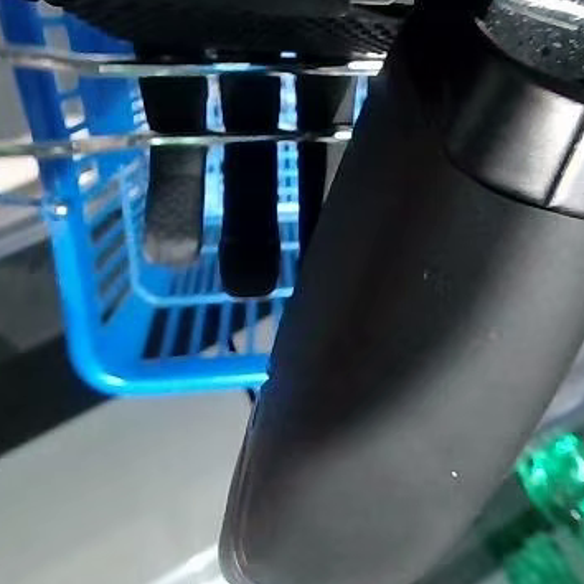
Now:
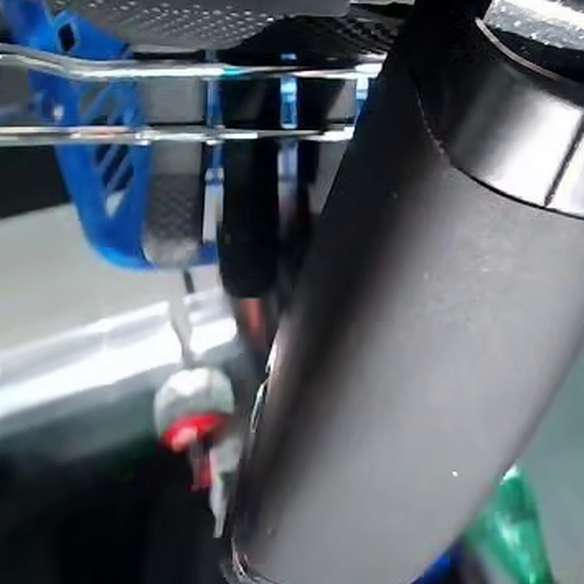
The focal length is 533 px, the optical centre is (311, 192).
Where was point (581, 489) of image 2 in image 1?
out of view
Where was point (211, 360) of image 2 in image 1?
hidden
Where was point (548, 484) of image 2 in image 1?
out of view
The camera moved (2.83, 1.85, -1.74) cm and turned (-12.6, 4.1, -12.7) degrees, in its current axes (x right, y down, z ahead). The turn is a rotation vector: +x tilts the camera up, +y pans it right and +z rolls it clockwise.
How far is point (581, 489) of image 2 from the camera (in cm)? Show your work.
Same point in image 1: out of view, so can't triangulate
Estimated depth ≈ 61.0 cm
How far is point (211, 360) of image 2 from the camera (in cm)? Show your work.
Same point in image 1: hidden, so can't triangulate
Estimated depth ≈ 43.3 cm
